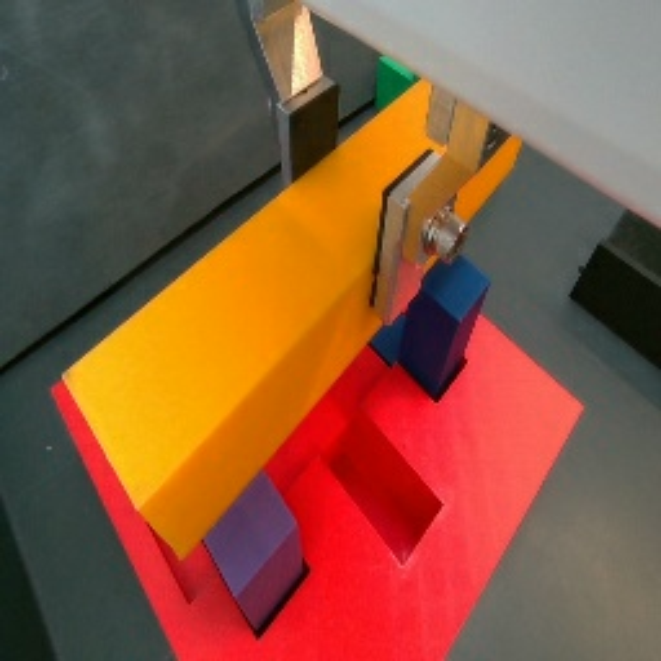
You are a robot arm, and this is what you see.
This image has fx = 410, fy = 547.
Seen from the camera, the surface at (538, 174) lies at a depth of 43 centimeters.
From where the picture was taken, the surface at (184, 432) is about 10 centimeters away.
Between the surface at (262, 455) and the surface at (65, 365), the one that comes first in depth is the surface at (262, 455).
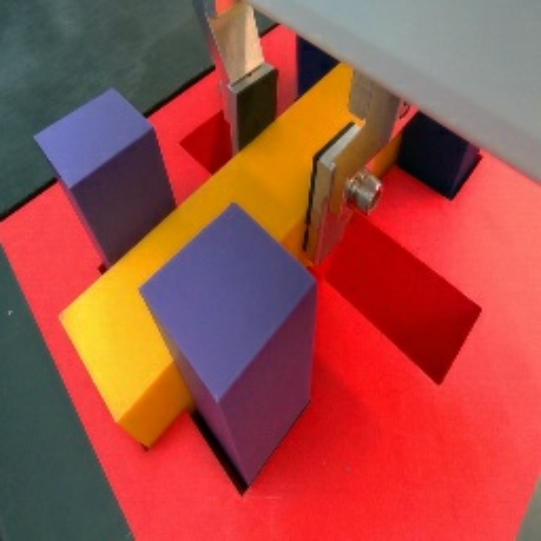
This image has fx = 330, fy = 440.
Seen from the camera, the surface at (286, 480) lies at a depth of 11 centimeters.
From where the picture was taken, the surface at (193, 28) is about 32 centimeters away.
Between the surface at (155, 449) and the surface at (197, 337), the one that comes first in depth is the surface at (197, 337).
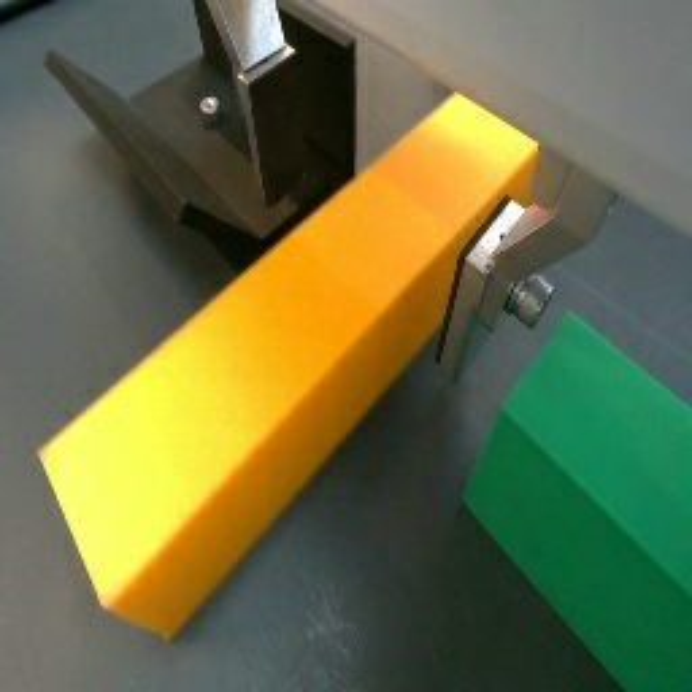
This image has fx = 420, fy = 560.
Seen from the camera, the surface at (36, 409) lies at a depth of 15 centimeters.
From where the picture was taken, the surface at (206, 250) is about 18 centimeters away.
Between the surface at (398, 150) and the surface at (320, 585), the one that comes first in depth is the surface at (320, 585).
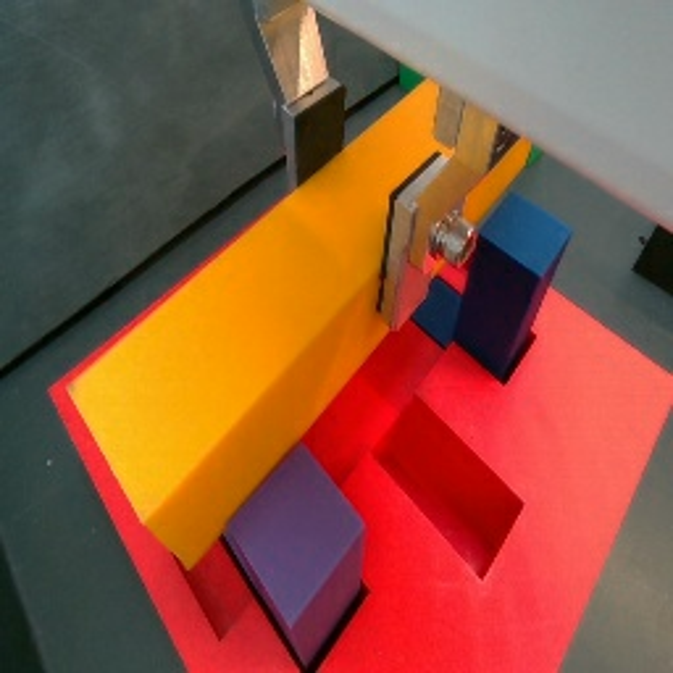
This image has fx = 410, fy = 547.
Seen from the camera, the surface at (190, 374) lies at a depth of 10 centimeters.
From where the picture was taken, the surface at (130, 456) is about 9 centimeters away.
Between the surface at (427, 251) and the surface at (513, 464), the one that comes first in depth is the surface at (427, 251).
